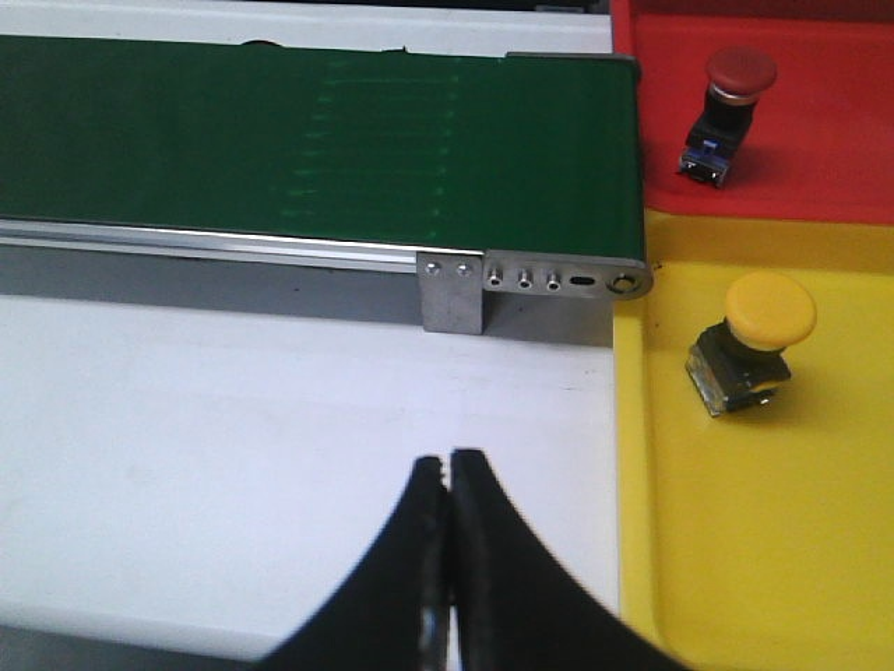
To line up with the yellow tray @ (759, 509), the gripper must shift right.
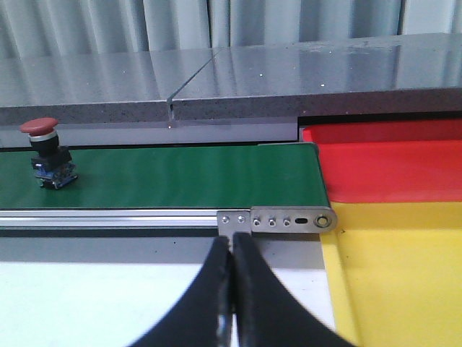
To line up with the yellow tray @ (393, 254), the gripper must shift right.
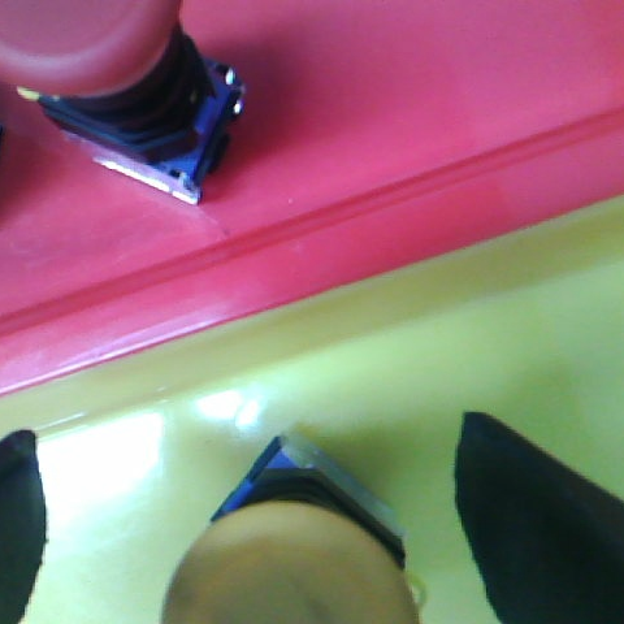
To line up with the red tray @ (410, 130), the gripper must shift right.
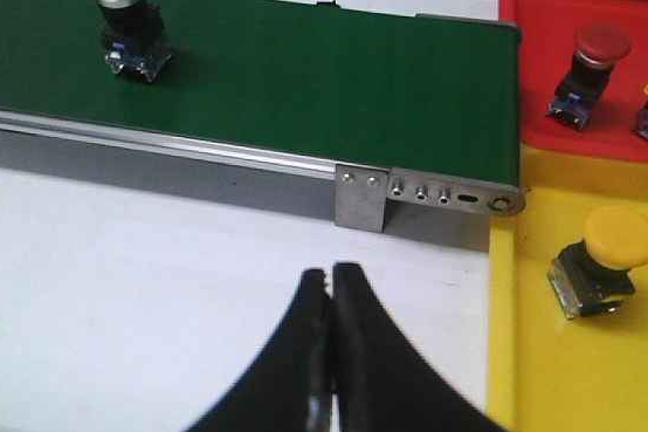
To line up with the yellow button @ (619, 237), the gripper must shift right.
